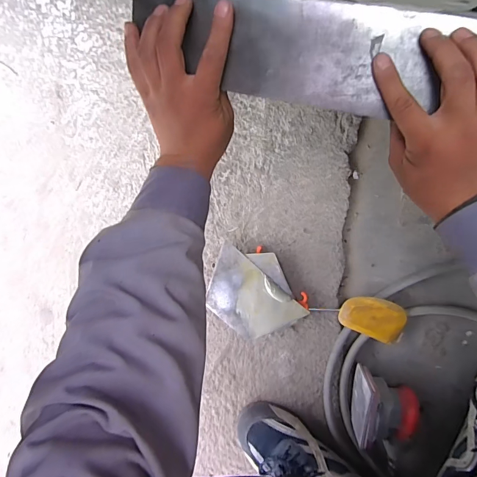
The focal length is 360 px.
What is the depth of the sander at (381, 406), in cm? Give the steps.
Endpoints: (365, 366), (365, 450)
Actual size ≈ 13.0 cm
Size in pixels = 450 - 366 = 84 px
Depth = focal length * actual size / size in pixels = 360 * 13.0 / 84 = 55.7 cm
